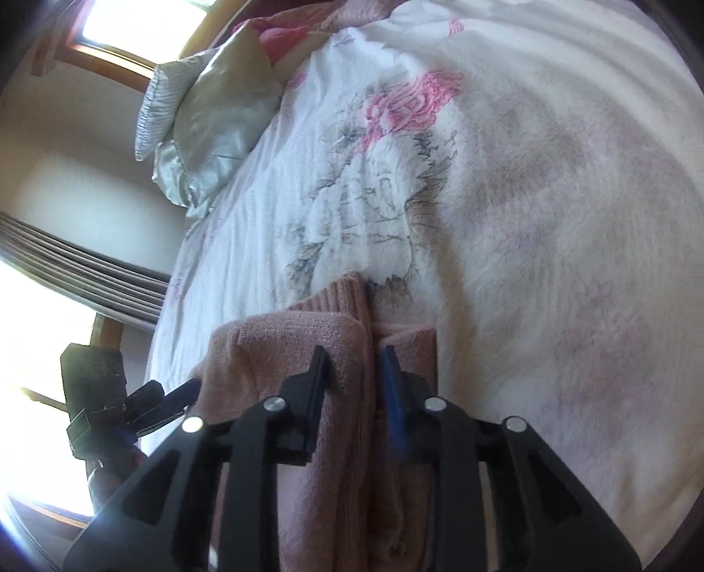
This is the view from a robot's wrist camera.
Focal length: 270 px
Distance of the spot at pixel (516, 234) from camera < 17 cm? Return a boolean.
True
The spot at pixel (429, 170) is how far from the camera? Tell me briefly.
Its depth is about 15.4 cm.
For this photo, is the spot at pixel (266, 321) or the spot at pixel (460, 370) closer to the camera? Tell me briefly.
That's the spot at pixel (460, 370).
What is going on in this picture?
A black two-fingered gripper is at a folded dusty-pink knit garment on a bed with a pale floral cover, with another gripper at the left, and pillows and bright windows behind.
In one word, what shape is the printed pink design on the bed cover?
Flower
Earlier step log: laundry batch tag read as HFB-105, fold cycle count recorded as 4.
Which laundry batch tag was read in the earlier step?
The laundry batch tag was read as HFB-105.
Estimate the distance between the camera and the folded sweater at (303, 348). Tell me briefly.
Around 12.7 cm.
